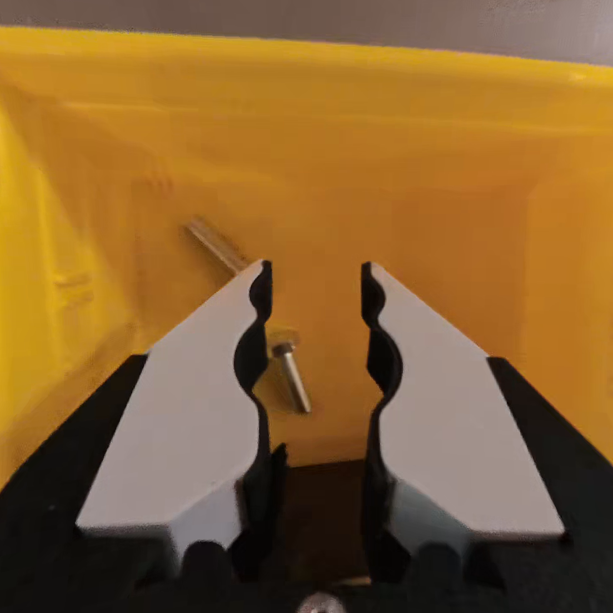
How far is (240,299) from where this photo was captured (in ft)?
0.368

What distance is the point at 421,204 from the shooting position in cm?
21.0

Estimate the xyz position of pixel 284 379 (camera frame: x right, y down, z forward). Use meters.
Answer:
(-0.009, 0.032, 0.197)

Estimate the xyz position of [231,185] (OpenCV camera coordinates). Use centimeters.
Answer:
(-3.2, -5.1, 19.3)

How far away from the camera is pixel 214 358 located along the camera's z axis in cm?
9.4

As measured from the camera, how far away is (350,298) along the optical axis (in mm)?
209

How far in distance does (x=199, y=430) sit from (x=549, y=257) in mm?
191

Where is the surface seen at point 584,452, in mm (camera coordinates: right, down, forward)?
(46, 24, 73)

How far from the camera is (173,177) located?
0.604 feet

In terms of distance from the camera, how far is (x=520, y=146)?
0.495 ft

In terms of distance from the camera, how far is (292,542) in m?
0.159

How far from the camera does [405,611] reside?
0.164 feet

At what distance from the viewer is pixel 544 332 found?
0.212 m
